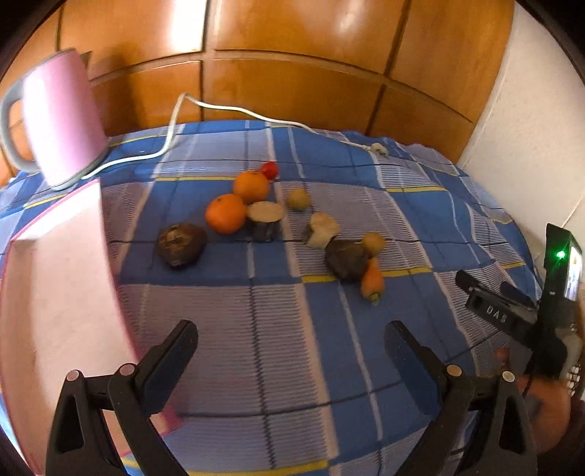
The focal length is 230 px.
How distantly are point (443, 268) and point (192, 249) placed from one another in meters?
0.28

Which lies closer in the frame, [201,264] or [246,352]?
[246,352]

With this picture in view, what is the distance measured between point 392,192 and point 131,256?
14.13 inches

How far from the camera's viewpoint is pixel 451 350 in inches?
6.50

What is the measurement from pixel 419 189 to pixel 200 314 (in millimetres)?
358

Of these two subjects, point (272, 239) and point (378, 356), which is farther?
point (272, 239)

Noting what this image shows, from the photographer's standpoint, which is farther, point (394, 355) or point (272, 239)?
point (272, 239)

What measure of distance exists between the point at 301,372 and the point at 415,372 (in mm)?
93

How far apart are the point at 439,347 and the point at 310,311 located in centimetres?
13.3

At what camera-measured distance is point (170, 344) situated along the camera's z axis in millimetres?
77

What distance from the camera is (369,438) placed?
0.11 metres

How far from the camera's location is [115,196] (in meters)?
0.22

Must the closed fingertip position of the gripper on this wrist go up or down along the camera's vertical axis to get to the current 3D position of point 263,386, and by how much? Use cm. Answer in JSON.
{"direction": "down", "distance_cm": 5.3}

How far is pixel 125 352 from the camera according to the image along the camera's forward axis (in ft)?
0.40

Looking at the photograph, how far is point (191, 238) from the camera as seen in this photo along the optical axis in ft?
0.57

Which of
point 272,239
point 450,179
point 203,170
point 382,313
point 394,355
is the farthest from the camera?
point 450,179

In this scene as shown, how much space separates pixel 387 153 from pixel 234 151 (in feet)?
0.94

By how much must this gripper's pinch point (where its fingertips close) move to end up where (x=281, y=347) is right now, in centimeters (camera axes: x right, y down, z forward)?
(-0.6, 3.2, 2.3)

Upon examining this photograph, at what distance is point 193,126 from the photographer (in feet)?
1.15

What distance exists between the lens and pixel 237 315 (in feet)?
0.54

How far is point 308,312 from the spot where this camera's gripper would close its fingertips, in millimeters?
49

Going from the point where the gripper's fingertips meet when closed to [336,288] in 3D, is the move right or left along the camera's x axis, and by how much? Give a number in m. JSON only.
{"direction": "right", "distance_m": 0.041}

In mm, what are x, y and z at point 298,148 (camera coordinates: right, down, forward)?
(12, -174, 339)

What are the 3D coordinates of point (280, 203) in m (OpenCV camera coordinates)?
(-0.011, -0.060, 0.256)

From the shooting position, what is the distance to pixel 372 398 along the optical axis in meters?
0.13

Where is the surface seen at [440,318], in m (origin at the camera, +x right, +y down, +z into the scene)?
(0.154, 0.065, 0.188)

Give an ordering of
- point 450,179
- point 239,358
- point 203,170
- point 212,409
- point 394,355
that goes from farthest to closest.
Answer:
point 450,179, point 203,170, point 239,358, point 212,409, point 394,355
